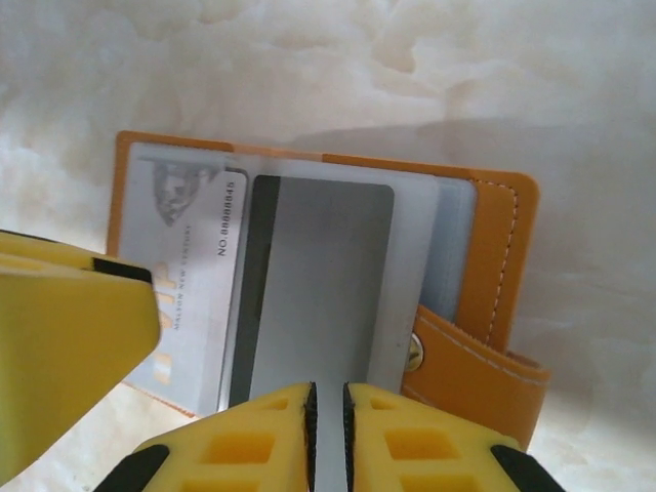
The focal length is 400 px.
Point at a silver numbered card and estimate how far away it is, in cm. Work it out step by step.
Pixel: (189, 255)
Endpoints: (158, 398), (190, 151)
Size in pixels = sqrt((190 - 158)^2 + (398 - 151)^2) = 249 px
Physical size ≈ 9.2 cm
Distance from the camera = focal length * physical size / size in pixels = 400 * 9.2 / 249 = 14.8 cm
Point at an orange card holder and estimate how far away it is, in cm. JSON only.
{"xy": [502, 255], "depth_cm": 9.3}
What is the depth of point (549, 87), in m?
0.100
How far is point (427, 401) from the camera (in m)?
0.089
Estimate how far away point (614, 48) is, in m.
0.094
